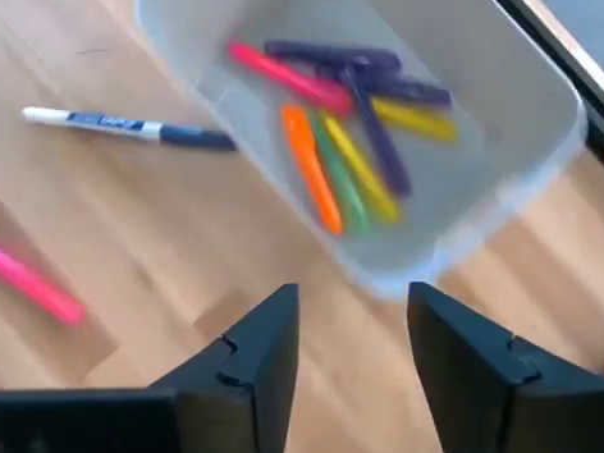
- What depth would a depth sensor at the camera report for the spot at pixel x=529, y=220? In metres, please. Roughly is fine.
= 0.26
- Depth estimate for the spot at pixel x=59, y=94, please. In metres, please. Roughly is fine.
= 0.27
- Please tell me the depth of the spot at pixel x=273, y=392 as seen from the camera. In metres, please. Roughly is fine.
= 0.07
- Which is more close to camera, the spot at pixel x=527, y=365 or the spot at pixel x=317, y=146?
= spot at pixel x=527, y=365
